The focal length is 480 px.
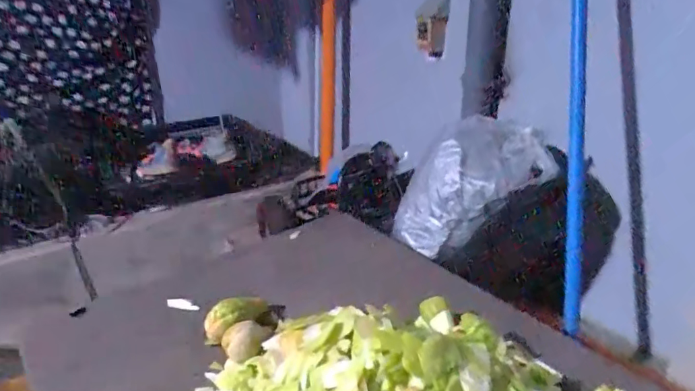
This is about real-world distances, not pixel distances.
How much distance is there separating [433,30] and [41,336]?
1.263m

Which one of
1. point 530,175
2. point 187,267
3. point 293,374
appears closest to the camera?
point 293,374

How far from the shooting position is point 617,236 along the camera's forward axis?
1286mm

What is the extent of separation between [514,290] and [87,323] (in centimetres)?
96.2

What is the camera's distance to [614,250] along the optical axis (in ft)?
4.259

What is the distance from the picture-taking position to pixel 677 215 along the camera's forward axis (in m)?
1.238

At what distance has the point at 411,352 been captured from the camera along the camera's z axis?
21.94 inches

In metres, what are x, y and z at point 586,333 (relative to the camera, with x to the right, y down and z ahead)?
(0.687, 0.395, 1.370)

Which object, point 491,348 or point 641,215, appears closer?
point 491,348

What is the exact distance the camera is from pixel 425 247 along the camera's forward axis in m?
1.163

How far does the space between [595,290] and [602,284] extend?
0.023m

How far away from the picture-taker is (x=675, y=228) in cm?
124.7

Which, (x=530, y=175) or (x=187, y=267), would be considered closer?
(x=530, y=175)

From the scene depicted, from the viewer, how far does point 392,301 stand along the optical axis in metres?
1.205

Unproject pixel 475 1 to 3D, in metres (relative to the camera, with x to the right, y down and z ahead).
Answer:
(0.298, -0.454, 1.116)

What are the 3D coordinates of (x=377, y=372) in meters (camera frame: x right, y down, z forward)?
(0.034, 0.203, 0.550)

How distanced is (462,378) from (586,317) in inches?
39.20

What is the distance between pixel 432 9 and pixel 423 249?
0.671 meters

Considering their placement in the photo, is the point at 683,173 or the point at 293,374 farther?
the point at 683,173

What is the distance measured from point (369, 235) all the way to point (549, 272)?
0.440m

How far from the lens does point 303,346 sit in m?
0.671

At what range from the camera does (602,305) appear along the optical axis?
4.428 feet

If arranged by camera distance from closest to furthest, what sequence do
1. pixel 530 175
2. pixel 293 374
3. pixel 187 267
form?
pixel 293 374, pixel 530 175, pixel 187 267
